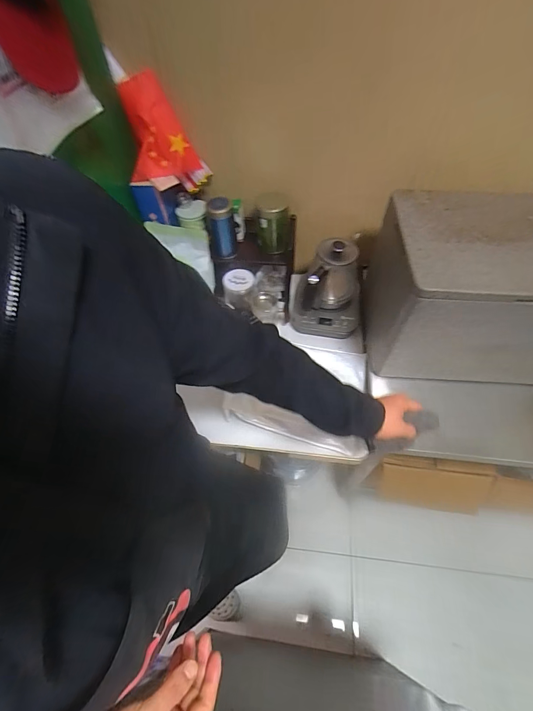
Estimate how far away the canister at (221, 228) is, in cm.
87.9
